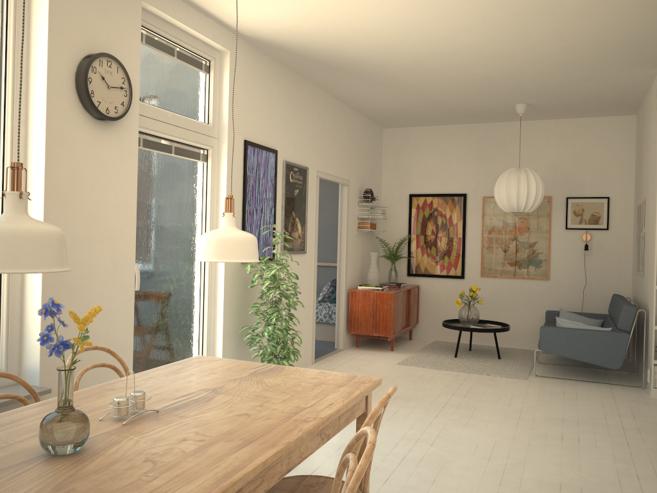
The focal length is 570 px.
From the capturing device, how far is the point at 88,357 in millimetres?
3176

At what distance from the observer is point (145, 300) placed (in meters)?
3.77

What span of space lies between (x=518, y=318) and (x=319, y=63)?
4.21 m

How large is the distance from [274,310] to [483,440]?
175 cm

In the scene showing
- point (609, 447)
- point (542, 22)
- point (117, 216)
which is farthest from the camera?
point (542, 22)

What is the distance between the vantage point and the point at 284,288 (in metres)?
4.31

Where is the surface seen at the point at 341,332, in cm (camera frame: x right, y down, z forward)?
(15, 108, 678)

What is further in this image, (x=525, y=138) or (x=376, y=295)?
(x=525, y=138)

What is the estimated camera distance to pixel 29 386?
2.04 metres

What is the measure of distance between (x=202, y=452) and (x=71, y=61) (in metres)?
2.40

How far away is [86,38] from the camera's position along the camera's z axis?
122 inches

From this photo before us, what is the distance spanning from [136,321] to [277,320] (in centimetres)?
112

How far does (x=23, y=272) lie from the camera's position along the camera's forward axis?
3.84 feet

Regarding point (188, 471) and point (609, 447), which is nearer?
point (188, 471)

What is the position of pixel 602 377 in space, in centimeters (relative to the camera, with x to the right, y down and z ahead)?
(275, 136, 571)

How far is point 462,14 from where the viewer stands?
3.95 m

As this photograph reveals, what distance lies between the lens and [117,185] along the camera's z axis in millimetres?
3344

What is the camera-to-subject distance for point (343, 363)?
6.09 meters

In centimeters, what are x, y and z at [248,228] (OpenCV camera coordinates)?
(-66, -11, 469)

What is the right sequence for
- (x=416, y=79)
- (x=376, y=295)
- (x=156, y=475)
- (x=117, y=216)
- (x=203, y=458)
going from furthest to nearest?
(x=376, y=295) > (x=416, y=79) > (x=117, y=216) > (x=203, y=458) > (x=156, y=475)

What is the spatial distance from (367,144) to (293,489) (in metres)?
5.86

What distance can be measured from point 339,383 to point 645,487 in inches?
82.2

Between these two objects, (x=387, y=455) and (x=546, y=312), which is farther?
(x=546, y=312)
